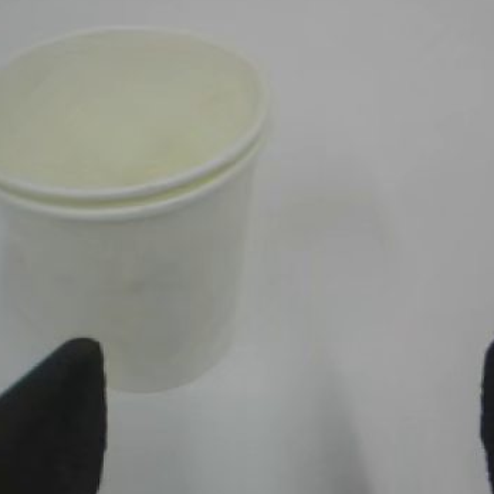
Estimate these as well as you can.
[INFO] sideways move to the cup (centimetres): 3.9 to the left
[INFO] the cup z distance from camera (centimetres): 17.2
